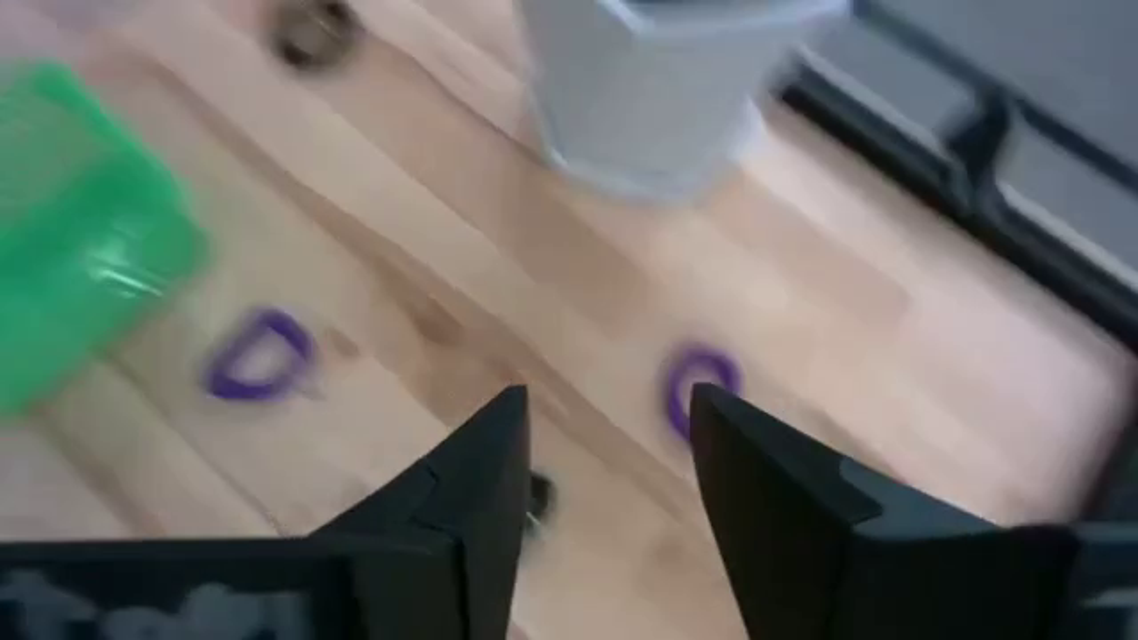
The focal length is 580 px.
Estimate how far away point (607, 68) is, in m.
0.241
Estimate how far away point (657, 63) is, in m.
0.229
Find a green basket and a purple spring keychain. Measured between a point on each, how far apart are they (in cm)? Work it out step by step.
Green basket: at (100, 237), depth ≈ 27.5 cm
Purple spring keychain: at (271, 320), depth ≈ 29.4 cm
Offset across the image ≈ 8.4 cm
Depth offset = 29.4 - 27.5 = 1.9 cm
Total distance = sqrt(offset across the image^2 + depth offset^2) = sqrt(8.4^2 + 1.9^2) = 8.6 cm
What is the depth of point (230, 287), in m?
0.298
